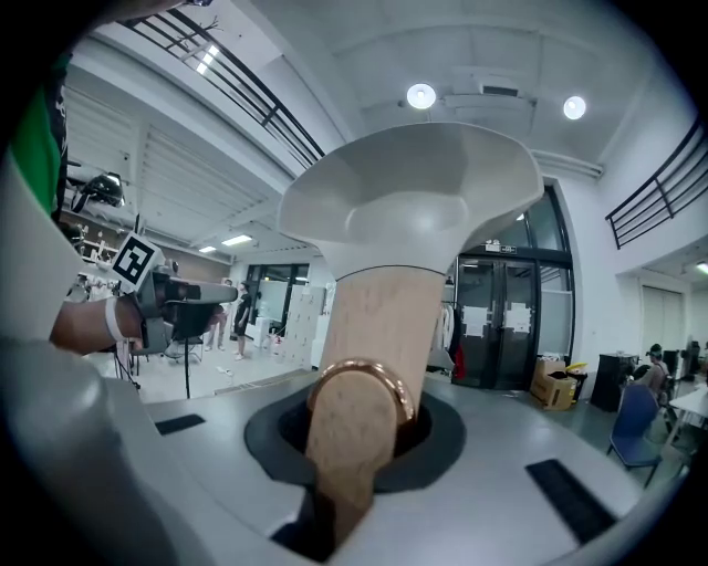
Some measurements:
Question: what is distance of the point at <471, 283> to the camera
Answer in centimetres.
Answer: 306.9cm

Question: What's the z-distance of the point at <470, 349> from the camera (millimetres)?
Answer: 2884mm

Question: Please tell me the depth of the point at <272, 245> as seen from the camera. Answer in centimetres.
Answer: 452.1cm

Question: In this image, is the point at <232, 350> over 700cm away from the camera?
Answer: no

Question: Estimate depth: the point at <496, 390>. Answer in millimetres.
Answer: 2472mm

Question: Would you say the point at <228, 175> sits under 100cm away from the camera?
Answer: no

